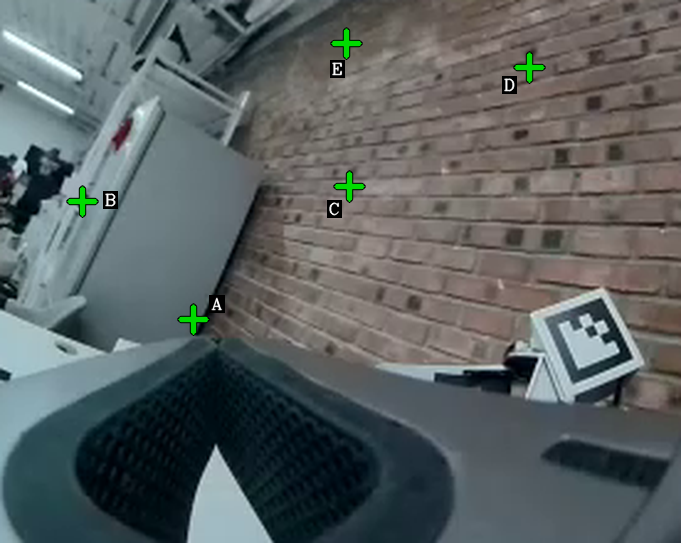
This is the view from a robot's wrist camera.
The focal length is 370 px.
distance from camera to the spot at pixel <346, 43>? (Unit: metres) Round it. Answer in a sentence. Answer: The depth is 1.5 m.
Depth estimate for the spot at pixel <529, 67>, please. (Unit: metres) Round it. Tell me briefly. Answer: 0.9 m.
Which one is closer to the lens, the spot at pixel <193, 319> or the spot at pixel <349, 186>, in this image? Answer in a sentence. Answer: The spot at pixel <349, 186> is closer.
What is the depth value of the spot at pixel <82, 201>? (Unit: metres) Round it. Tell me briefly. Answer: Looks like 1.5 m.
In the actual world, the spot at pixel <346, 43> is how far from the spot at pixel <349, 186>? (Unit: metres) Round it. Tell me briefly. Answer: Looks like 0.8 m.
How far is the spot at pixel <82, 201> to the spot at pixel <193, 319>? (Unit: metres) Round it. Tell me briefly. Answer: 0.8 m
